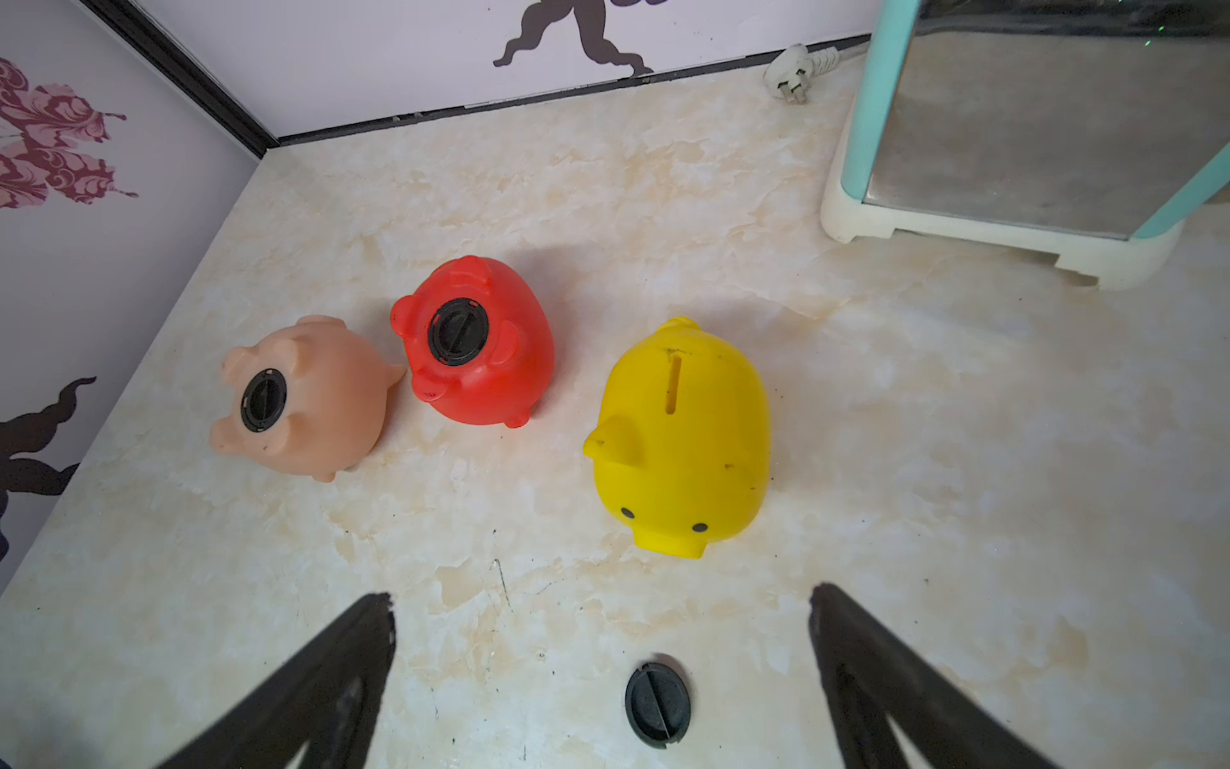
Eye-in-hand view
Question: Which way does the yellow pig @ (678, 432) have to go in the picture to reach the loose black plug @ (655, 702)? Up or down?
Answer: down

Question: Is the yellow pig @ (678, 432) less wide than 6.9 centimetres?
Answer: No

